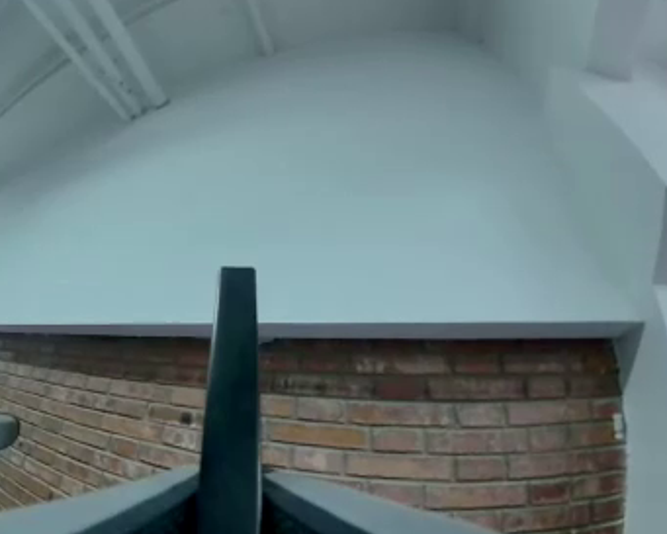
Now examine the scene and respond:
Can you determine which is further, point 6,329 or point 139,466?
point 6,329

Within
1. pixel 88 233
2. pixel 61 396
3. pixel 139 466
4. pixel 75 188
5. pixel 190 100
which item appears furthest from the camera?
pixel 190 100

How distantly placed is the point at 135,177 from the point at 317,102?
82.9cm

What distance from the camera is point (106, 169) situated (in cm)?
118.5

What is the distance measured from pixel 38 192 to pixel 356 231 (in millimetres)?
1962

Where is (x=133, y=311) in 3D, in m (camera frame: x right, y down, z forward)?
(-0.552, 0.116, 0.691)

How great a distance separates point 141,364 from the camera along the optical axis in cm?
73.6

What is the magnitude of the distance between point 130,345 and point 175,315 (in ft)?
0.96

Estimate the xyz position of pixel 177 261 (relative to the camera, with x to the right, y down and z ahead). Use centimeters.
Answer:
(-44.9, -2.8, 78.2)

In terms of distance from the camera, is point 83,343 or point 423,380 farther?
point 83,343

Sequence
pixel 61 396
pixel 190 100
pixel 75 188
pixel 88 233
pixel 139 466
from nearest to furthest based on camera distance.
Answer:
pixel 139 466
pixel 61 396
pixel 88 233
pixel 75 188
pixel 190 100

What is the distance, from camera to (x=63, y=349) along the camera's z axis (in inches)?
30.42

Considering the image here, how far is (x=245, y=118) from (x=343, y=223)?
75.9 cm

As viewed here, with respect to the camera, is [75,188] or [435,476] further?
[75,188]

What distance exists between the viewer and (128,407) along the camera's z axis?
65.5 cm

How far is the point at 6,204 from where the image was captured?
51.42 inches

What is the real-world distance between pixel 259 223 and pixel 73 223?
3.075 feet

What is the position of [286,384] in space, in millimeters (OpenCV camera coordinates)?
(-107, 293, 700)

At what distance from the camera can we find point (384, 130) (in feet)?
3.35

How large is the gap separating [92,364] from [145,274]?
39.9 centimetres

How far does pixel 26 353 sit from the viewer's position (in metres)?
0.77

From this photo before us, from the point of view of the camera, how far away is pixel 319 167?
0.94 metres

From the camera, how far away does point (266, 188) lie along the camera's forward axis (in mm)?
911
